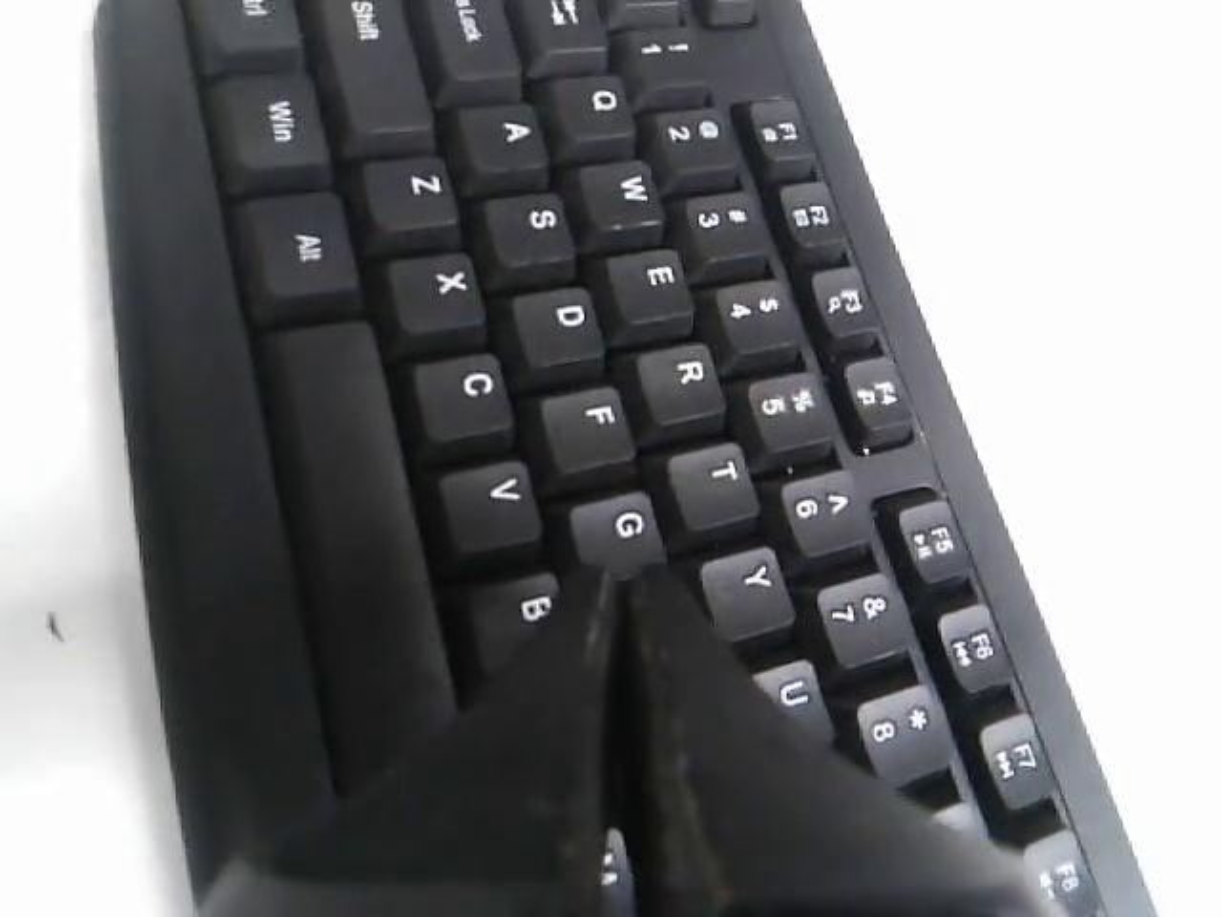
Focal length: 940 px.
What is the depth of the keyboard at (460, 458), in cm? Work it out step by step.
Real size: about 15.0 cm
Edges: (130, 458), (976, 458)
Size in the image = 976 - 130 = 846 px
Depth = focal length * real size / size in the image = 940 * 15.0 / 846 = 16.7 cm
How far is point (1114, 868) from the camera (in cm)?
16.2
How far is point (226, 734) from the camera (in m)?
0.14
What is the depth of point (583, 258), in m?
0.17
